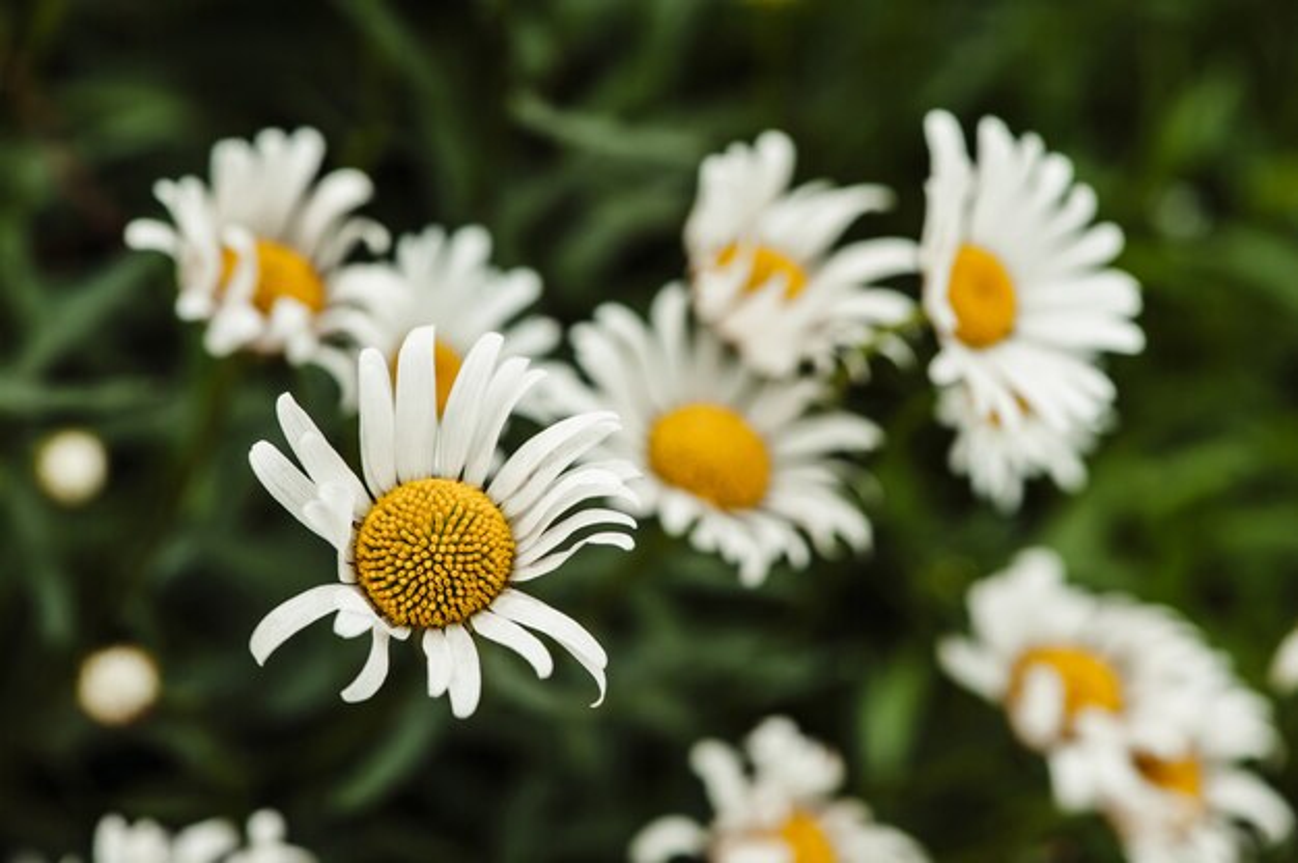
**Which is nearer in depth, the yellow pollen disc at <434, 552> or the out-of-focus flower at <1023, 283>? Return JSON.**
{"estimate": "yellow pollen disc"}

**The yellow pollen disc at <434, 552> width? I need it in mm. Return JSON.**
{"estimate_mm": 19}

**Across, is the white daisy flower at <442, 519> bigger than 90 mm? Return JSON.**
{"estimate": false}

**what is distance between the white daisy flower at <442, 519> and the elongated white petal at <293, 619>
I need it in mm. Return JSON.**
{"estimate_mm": 23}

